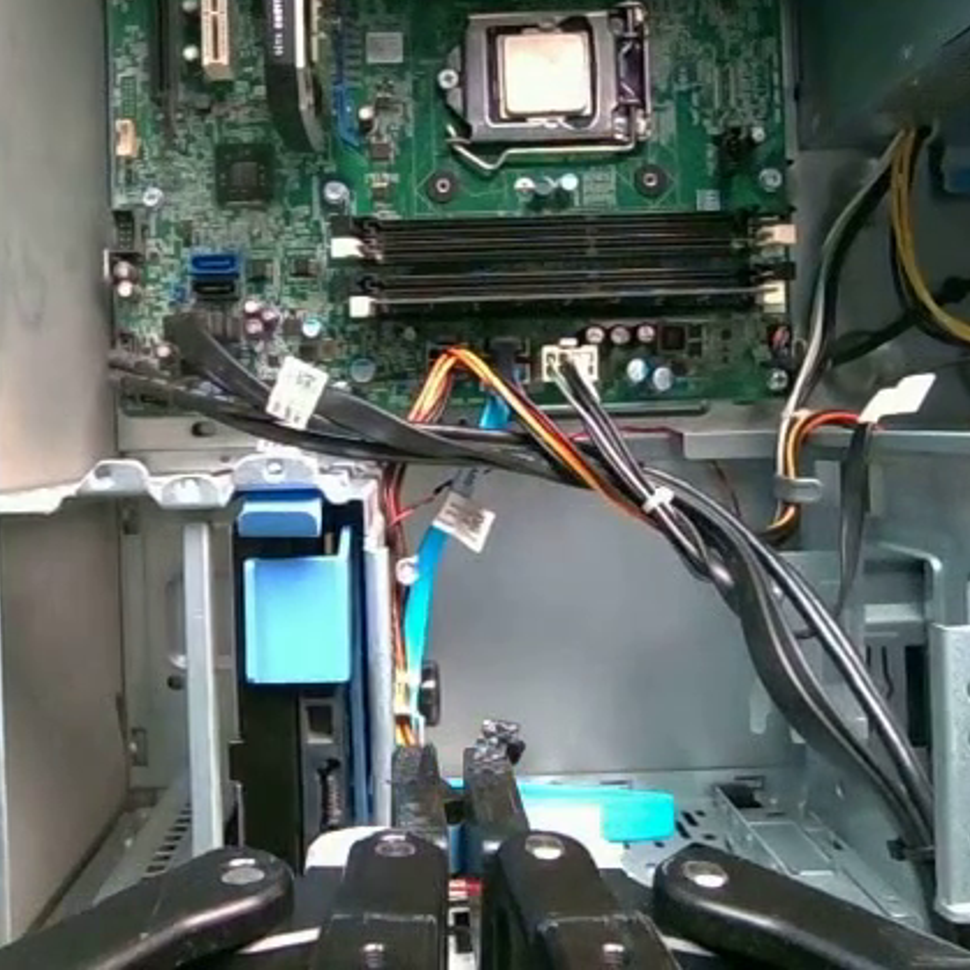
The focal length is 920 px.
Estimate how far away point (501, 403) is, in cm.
29.3
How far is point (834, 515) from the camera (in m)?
0.31
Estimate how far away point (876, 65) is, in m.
0.28
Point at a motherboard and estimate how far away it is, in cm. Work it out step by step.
Position in the image: (438, 103)
Edges: (112, 134), (785, 134)
Size in pixels = 785 - 112 = 673 px
Physical size ≈ 24.3 cm
Depth = focal length × physical size / size in pixels = 920 × 24.3 / 673 = 33.2 cm
